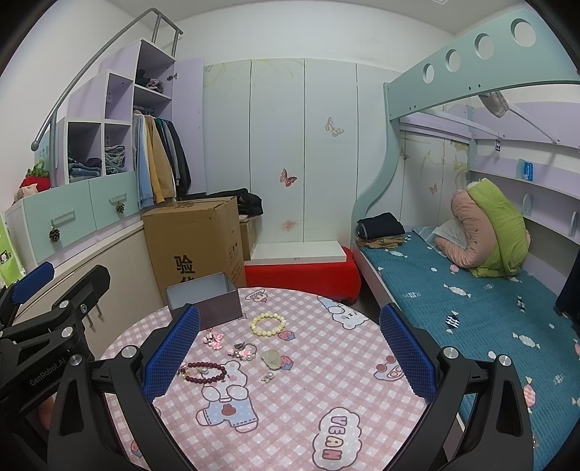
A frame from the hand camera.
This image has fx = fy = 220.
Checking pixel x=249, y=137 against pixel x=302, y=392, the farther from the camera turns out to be pixel x=249, y=137.
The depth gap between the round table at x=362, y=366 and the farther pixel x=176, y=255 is 72 cm.
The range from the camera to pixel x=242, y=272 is 133 cm.
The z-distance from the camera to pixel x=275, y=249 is 164 cm.
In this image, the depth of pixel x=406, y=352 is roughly 7 cm.
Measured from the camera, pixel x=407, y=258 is 132 cm away.
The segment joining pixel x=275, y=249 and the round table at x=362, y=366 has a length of 136 cm.
